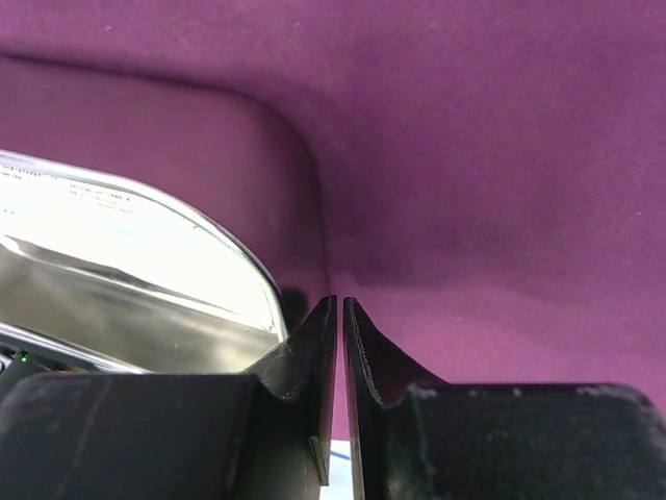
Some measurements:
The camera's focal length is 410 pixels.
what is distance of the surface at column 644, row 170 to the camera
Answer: 9.0cm
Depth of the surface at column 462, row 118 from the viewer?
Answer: 9.5cm
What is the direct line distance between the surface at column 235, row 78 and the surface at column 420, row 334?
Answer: 12.5cm
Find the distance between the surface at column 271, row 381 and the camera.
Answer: 7.5cm
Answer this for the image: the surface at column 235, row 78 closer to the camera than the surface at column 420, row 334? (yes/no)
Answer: yes
